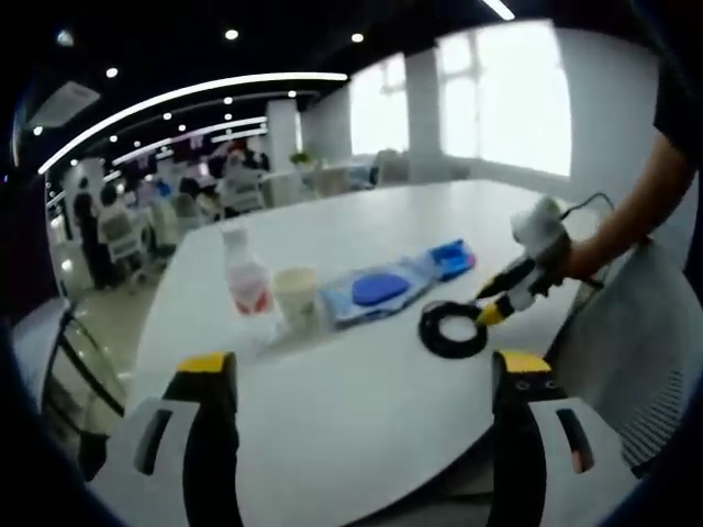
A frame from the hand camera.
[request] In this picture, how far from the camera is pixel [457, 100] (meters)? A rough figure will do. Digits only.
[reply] 2.26
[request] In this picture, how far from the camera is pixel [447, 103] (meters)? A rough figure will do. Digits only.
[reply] 2.40
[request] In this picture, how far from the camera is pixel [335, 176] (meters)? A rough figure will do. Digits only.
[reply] 3.13
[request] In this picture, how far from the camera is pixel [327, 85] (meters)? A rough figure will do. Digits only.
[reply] 4.53
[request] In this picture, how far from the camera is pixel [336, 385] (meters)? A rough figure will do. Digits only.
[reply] 0.25
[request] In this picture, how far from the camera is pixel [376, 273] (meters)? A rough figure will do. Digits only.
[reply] 0.46
